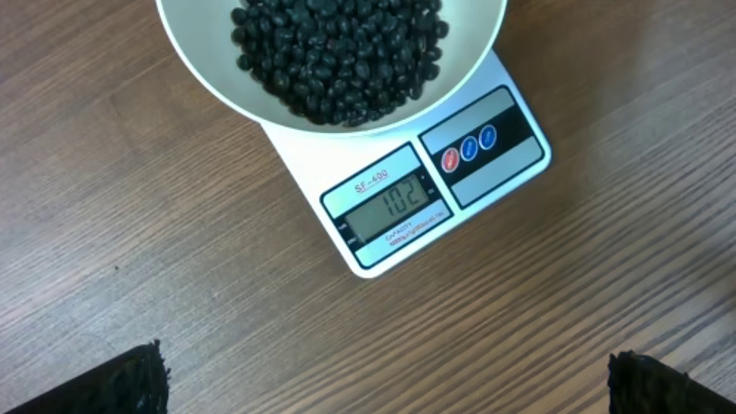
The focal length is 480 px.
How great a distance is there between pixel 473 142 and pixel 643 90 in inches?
5.44

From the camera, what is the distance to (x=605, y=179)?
1.066ft

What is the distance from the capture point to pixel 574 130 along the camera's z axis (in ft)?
1.07

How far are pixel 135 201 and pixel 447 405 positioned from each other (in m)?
0.24

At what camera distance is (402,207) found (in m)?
0.30

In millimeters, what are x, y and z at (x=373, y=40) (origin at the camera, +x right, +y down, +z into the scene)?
(3, -95, 274)

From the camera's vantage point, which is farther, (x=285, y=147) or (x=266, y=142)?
(x=266, y=142)

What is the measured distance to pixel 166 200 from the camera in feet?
1.06

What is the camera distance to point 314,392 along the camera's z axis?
315 mm

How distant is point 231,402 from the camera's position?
0.31 m

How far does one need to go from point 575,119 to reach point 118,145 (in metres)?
0.31

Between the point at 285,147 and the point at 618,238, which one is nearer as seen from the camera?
the point at 285,147

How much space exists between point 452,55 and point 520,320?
17.8 cm

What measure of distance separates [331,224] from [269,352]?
9.5cm

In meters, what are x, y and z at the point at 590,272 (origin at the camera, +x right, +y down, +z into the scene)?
(0.153, 0.045, 0.321)

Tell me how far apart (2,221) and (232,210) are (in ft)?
0.48

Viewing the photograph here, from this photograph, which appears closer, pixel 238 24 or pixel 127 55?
pixel 238 24

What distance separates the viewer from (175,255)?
0.32 metres

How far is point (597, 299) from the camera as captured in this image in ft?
1.05

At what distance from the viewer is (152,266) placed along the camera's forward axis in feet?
1.05

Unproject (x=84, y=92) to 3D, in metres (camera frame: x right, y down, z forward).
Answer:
(-0.187, -0.076, 0.328)
